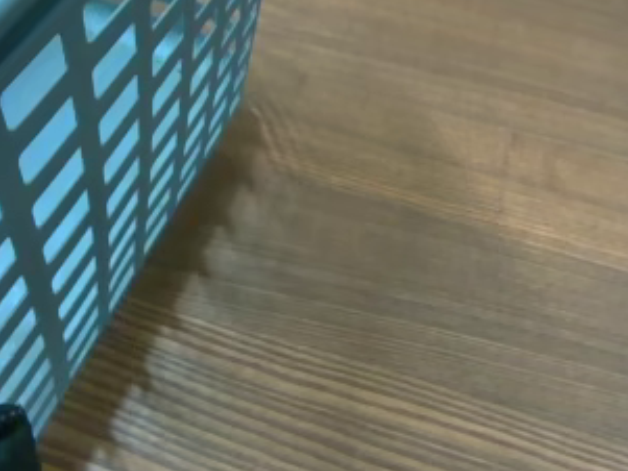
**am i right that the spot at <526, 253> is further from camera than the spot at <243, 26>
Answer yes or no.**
yes

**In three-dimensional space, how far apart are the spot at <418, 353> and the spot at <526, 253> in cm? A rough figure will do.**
distance from the spot at <418, 353> to the spot at <526, 253> is roughly 11 cm

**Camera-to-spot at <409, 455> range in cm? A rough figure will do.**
Along the camera's viewing axis, the spot at <409, 455> is 37 cm out.

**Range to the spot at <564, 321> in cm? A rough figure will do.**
The depth at the spot at <564, 321> is 43 cm.

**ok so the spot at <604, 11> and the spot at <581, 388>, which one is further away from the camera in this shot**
Of the spot at <604, 11> and the spot at <581, 388>, the one with the larger depth is the spot at <604, 11>.

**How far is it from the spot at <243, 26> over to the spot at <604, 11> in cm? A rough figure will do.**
The estimated distance from the spot at <604, 11> to the spot at <243, 26> is 42 cm.

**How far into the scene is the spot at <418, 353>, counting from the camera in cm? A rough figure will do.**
Along the camera's viewing axis, the spot at <418, 353> is 40 cm out.

